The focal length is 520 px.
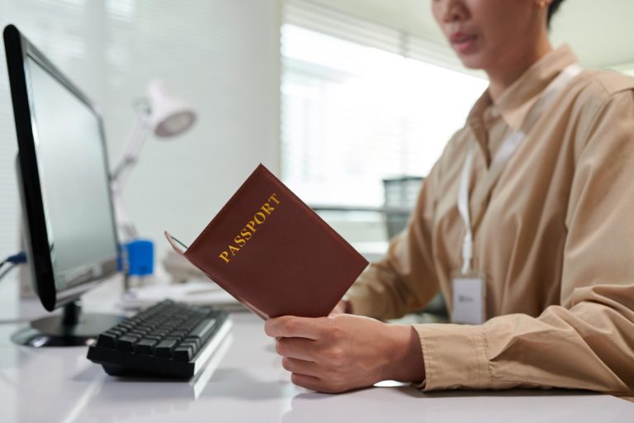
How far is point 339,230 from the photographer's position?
4031mm

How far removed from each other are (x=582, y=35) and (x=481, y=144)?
2.65 feet

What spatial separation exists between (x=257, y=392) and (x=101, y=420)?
0.16m

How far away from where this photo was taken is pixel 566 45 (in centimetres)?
104

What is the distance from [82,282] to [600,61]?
123cm

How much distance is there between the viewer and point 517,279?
3.08 feet

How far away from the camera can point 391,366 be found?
60 centimetres

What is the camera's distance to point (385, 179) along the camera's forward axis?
2.42 m

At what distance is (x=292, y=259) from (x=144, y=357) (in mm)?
222

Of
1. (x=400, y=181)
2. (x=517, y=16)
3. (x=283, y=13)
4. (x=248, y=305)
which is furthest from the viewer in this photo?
(x=283, y=13)

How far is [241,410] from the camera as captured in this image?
51 cm

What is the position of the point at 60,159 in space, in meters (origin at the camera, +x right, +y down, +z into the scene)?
(-0.39, -0.08, 0.81)

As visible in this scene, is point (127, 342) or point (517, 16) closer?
point (127, 342)

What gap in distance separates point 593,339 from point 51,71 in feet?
2.82

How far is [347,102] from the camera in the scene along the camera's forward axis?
3.98m

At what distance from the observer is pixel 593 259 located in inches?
27.5

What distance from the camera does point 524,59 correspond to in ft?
3.56

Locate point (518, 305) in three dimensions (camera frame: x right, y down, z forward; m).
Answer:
(0.36, 0.17, 0.94)

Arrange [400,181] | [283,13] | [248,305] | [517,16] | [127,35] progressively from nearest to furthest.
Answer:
[248,305] < [517,16] < [400,181] < [127,35] < [283,13]

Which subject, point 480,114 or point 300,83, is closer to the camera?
point 480,114

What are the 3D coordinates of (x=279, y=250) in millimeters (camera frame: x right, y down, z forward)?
(-38, 40, 531)

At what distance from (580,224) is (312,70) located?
10.5ft

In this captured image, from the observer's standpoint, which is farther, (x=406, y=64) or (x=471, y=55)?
(x=406, y=64)
